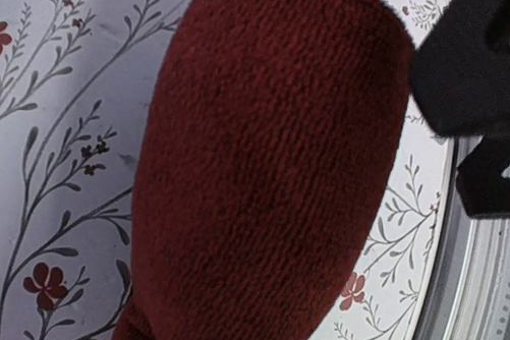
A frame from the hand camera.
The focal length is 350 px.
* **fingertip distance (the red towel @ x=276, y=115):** 71 mm
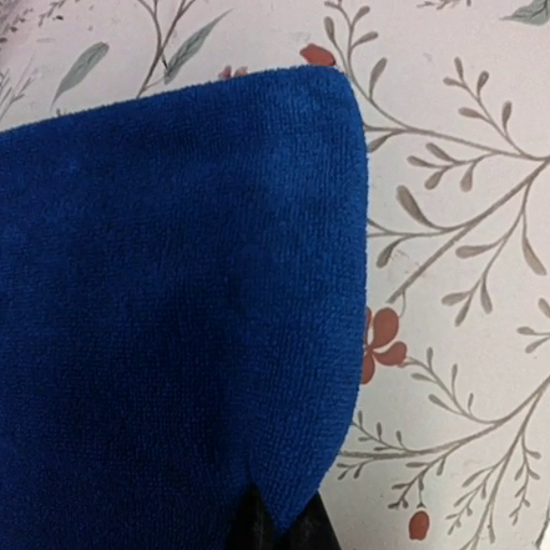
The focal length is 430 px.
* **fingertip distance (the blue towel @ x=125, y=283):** 67 mm
